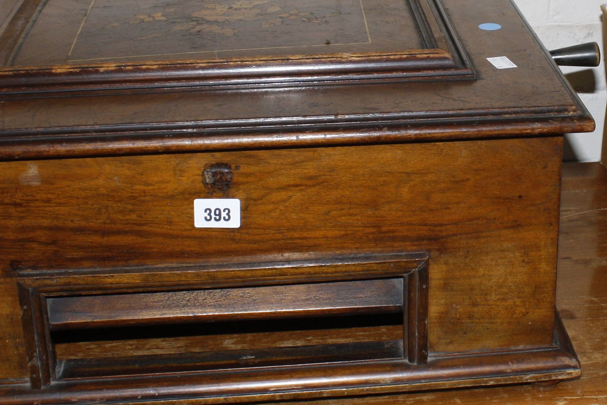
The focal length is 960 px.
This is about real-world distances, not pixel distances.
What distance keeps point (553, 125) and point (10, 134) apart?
0.54m

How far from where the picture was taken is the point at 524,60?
3.60 ft

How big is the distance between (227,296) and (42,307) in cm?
19

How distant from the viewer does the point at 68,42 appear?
3.99ft

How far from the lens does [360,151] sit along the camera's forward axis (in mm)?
1006

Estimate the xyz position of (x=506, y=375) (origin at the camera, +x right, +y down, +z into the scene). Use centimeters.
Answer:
(23, 20, 111)

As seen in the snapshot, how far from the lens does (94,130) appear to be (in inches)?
39.3

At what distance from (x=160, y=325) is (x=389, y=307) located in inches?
12.1

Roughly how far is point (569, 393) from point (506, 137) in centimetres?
33

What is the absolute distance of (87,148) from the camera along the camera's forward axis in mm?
989

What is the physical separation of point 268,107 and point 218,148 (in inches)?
2.9

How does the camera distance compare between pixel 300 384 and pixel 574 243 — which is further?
pixel 574 243

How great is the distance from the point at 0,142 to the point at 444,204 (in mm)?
447

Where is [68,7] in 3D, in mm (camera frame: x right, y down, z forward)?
(-312, -265, 1352)

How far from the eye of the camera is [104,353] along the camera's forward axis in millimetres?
1272

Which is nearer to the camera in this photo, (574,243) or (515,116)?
(515,116)

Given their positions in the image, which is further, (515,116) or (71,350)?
(71,350)

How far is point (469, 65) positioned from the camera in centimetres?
108

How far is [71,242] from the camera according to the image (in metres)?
1.06

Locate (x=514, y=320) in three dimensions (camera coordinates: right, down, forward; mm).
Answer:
(243, 136, 1103)

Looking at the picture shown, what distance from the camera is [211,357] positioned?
1159 millimetres
